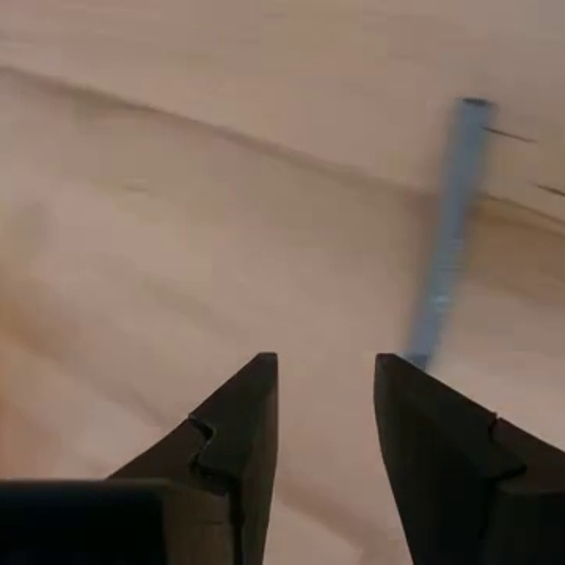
Q: Give the vertical distance between the gripper's pointing direction and the short grey crayon at (444,236) in the hand-mounted camera view. Measure in cm.
A: up 1.8 cm
Q: Tell me the along-axis distance from the gripper's tips to the short grey crayon at (444,236). Measure in cm.
A: 4.7 cm
Q: how far left-right is the short grey crayon at (444,236) relative to the hand
Measure in cm.
A: right 3.6 cm
